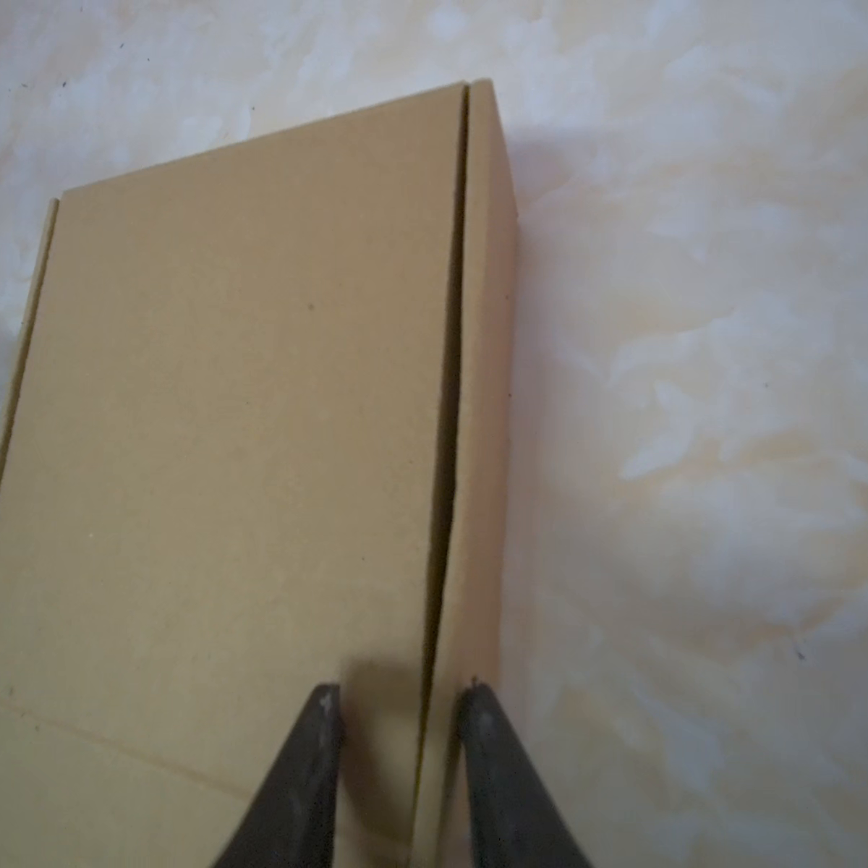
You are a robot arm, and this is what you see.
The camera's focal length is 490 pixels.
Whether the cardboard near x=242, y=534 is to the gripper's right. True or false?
false
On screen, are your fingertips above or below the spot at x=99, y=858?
above
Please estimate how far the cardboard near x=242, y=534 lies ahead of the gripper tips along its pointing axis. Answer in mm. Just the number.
30
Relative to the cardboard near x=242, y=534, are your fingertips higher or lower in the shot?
lower
